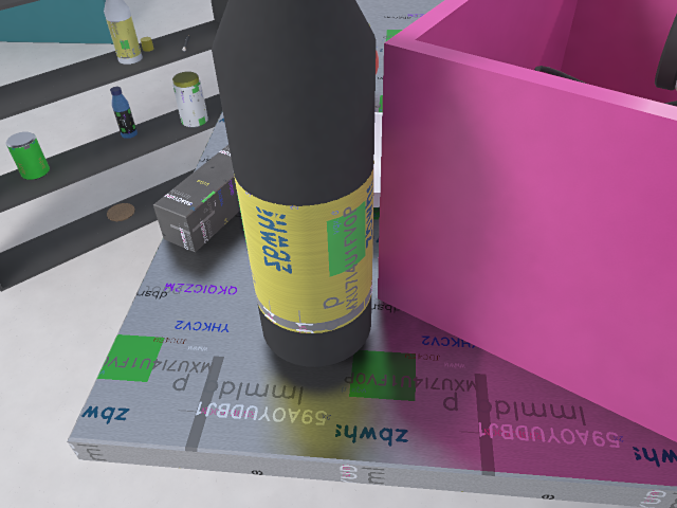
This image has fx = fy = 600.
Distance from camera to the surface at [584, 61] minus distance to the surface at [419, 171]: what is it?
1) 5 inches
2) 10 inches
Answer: 2
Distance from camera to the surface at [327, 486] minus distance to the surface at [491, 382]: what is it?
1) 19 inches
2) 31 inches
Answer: 2
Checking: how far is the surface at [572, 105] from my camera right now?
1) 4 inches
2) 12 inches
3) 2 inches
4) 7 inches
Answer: 2
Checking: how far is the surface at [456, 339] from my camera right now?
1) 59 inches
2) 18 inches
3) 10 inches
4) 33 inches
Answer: 2
